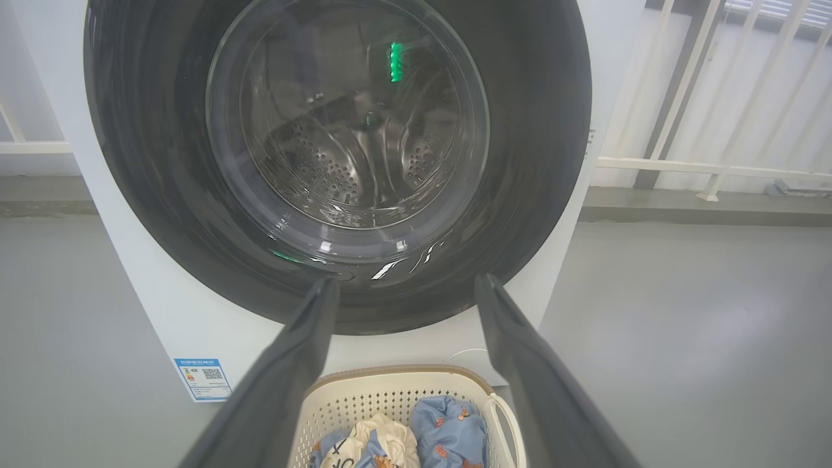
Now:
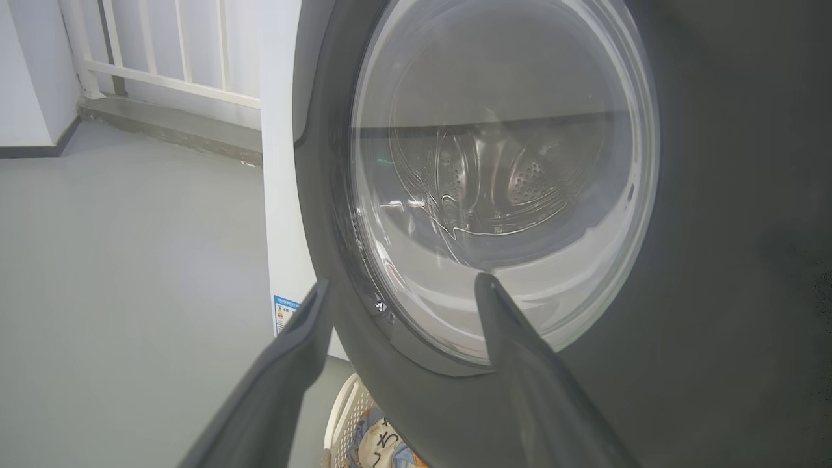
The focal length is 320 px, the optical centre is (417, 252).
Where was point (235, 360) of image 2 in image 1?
[156, 444]
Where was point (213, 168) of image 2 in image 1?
[80, 232]
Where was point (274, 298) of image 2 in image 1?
[176, 361]
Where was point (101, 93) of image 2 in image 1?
out of view
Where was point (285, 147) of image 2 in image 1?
[119, 195]
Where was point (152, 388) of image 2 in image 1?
out of view
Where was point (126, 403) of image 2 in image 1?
out of view
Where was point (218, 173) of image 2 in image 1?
[88, 237]
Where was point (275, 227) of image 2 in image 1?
[146, 287]
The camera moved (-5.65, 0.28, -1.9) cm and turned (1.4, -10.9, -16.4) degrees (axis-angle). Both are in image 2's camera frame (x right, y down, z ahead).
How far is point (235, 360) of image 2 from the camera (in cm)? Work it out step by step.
Match in image 1: (156, 444)
Lens distortion: too large to triangulate
Estimated depth: about 59.3 cm
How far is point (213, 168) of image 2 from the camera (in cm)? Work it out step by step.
Match in image 1: (80, 232)
Lens distortion: too large to triangulate
Estimated depth: about 125.7 cm
